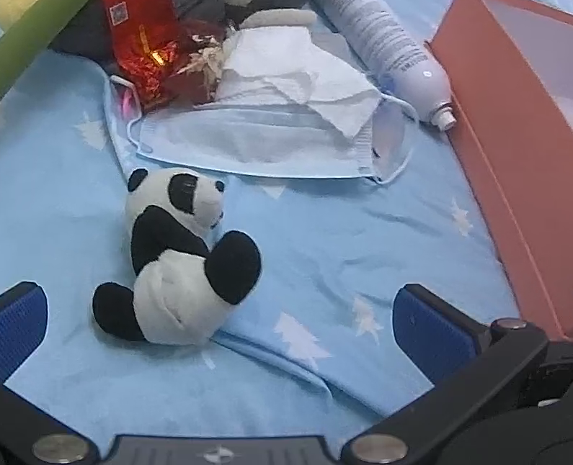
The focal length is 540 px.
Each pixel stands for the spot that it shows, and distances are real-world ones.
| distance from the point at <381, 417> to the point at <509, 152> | 244mm |
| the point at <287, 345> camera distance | 320mm |
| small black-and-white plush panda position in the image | <184, 263> |
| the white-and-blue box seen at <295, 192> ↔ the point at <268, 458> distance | no white-and-blue box in this image |
